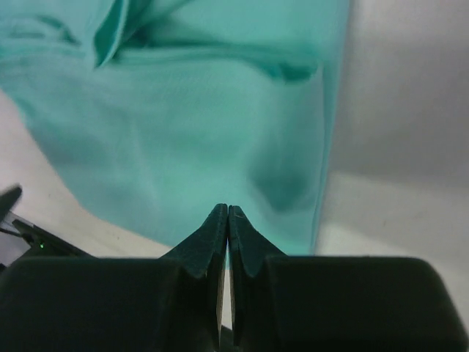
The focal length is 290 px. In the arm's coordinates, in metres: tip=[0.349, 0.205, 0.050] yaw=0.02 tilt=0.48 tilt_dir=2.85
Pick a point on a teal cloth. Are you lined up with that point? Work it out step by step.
Teal cloth: pixel (168, 109)
Spot straight below the gripper: (256, 168)
Gap right in the picture ≈ -0.061 m
Gap up in the picture ≈ 0.024 m
Picture right, in the arm's axes = (cos(yaw), sin(yaw)) = (cos(0.02), sin(0.02)) = (1.000, 0.020)
Picture up, in the arm's axes = (-sin(yaw), cos(yaw)) = (-0.020, 1.000)
Move = gap right · picture right + gap up · picture up = -0.061 · (1.000, 0.020) + 0.024 · (-0.020, 1.000) = (-0.061, 0.023) m
Target = tip + move = (0.349, 0.205) + (-0.061, 0.023) = (0.288, 0.228) m
Length of the move = √((-0.061)² + 0.023²) = 0.065 m
Lined up (within 0.02 m)? 0.065 ≥ 0.02, so no
